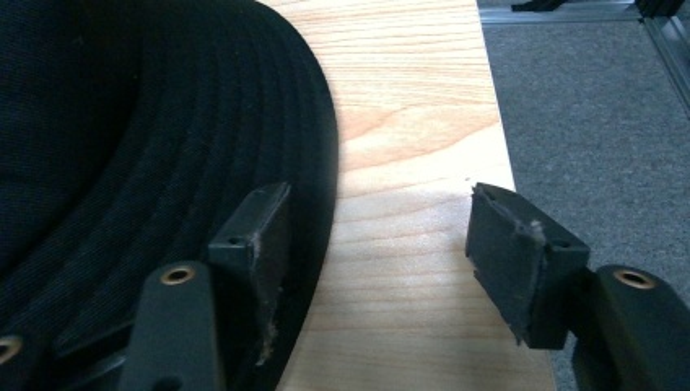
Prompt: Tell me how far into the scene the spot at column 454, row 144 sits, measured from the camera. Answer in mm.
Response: 131

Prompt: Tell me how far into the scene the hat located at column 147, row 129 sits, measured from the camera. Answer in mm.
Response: 104

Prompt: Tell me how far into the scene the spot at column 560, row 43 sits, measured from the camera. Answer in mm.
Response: 1006

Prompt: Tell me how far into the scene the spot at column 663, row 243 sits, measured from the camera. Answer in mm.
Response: 688

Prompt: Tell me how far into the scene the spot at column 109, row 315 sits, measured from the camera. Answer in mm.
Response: 81

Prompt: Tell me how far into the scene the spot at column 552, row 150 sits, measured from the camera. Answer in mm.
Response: 826

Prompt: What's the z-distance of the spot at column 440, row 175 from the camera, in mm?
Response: 124

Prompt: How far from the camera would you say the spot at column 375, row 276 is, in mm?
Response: 108

